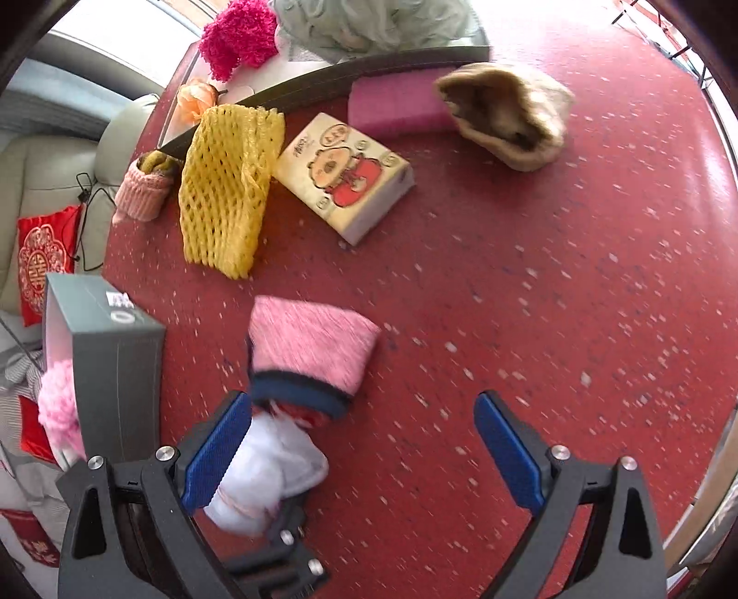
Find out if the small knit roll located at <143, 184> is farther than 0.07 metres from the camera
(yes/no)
yes

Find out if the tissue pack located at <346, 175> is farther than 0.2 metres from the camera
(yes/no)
no

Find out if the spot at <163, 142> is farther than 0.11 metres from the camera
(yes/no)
yes

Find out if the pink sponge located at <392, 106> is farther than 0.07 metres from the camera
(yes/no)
yes

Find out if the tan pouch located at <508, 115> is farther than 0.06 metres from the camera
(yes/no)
yes

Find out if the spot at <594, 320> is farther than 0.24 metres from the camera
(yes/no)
no

